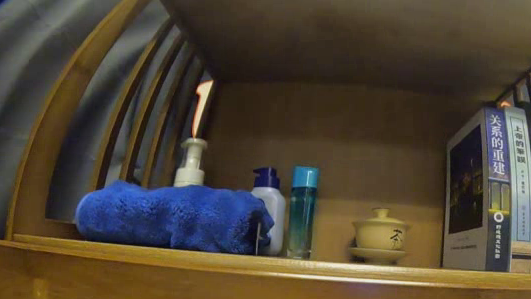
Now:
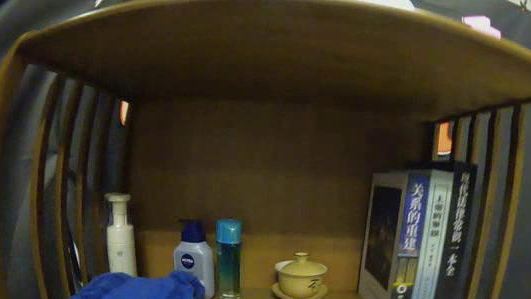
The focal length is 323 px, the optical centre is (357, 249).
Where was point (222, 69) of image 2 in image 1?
[308, 35]
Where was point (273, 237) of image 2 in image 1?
[349, 203]
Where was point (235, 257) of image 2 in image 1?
[309, 213]
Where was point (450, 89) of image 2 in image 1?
[500, 39]
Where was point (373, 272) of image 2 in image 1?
[460, 226]
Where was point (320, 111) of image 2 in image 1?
[392, 92]
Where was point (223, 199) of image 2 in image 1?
[300, 164]
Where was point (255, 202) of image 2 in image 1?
[333, 168]
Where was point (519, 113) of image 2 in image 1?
out of view
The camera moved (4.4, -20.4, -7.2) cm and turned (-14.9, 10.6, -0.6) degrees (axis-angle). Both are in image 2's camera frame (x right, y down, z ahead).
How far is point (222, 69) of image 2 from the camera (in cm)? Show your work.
Same point in image 1: (308, 35)
Lens distortion: too large to triangulate
Depth by eye ≈ 33.6 cm
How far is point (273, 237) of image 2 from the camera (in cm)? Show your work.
Same point in image 1: (349, 203)
Lens distortion: too large to triangulate
Depth by eye ≈ 56.9 cm
